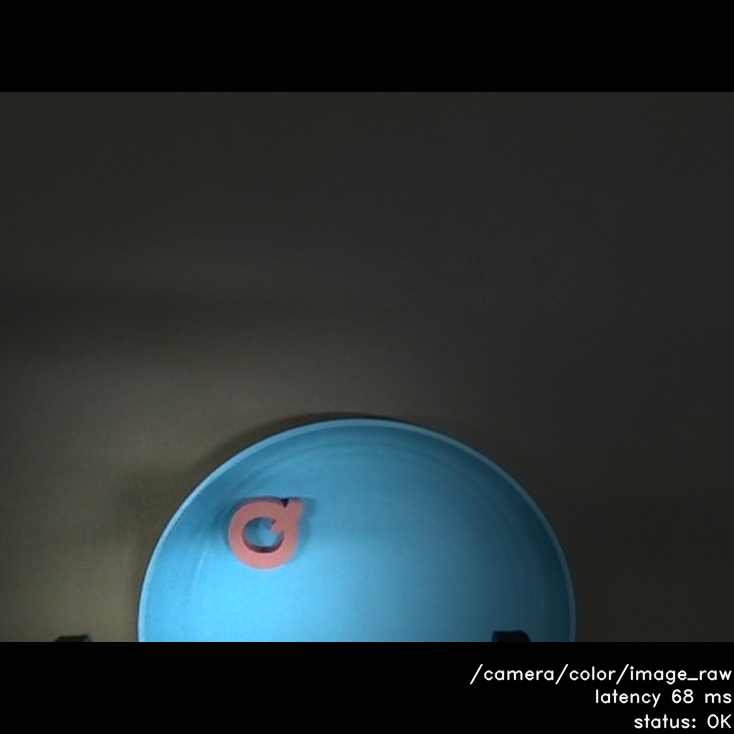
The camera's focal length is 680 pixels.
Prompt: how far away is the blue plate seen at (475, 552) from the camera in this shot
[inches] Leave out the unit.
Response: 12.4

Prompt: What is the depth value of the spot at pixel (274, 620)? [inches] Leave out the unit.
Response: 12.4

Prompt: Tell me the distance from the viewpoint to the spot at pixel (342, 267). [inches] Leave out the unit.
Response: 12.1

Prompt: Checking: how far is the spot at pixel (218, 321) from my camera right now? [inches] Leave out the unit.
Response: 12.0

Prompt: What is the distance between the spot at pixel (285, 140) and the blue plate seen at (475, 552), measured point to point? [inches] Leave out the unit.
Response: 8.1

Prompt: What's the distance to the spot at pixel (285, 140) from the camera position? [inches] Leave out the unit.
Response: 11.8

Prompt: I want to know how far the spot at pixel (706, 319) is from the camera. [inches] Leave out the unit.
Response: 12.6

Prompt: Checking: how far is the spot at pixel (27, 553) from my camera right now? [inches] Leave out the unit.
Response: 12.1

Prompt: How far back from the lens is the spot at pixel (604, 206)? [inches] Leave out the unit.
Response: 12.3

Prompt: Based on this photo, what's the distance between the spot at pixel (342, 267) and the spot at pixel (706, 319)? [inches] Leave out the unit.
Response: 6.7

